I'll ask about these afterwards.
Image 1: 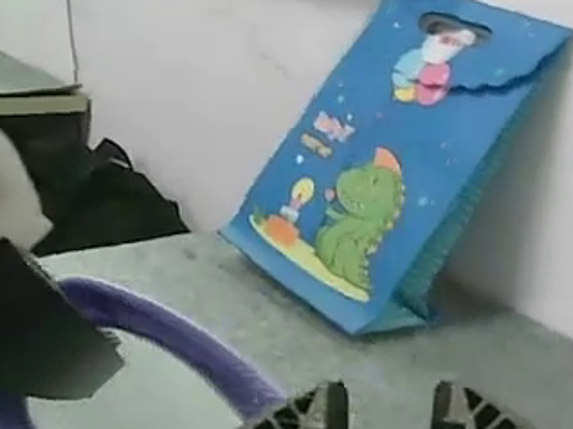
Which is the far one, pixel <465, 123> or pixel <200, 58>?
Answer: Pixel <200, 58>, by depth.
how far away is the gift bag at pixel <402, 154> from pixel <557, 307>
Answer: Close to 0.163 m.
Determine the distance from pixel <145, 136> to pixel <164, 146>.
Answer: 0.058 m
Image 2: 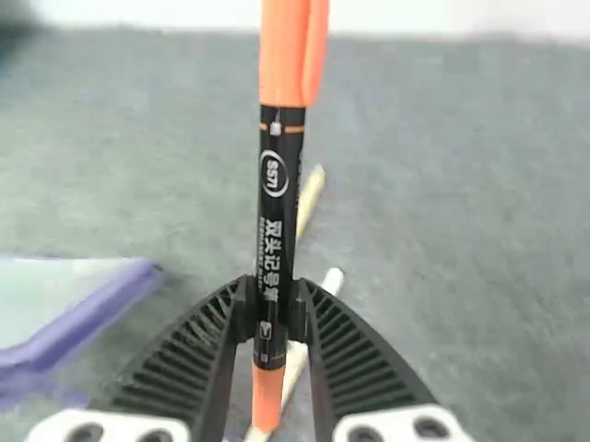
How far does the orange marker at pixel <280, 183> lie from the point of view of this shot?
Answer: Its depth is about 0.111 m.
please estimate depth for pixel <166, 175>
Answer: Roughly 0.379 m.
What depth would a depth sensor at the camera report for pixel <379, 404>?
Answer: Maybe 0.083 m.
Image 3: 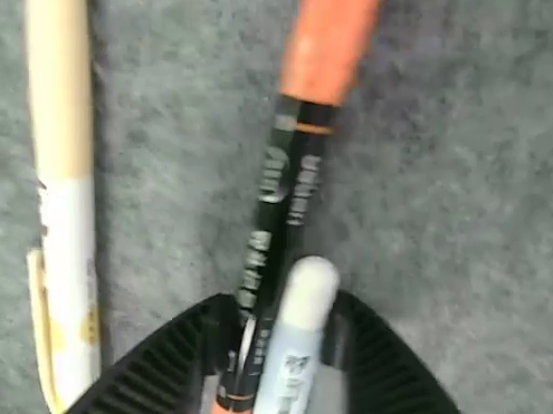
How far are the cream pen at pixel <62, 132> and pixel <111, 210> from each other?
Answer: roughly 0.020 m
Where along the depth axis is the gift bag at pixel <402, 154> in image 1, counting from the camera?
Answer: The camera is 0.598 m from the gift bag at pixel <402, 154> in image 1.
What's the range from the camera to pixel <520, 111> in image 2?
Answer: It's about 0.380 m away.
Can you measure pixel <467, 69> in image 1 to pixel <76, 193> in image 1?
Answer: About 0.595 m.
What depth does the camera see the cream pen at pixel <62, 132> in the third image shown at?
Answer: Looks like 0.108 m.
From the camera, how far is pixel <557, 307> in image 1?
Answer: Roughly 0.581 m.
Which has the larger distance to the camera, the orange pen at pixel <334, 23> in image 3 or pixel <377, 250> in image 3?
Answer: It's pixel <377, 250> in image 3.
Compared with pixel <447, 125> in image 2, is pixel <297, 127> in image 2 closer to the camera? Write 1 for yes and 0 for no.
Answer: 1
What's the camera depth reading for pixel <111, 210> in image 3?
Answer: Approximately 0.118 m.
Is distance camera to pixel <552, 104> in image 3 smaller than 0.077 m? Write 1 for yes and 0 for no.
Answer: 0
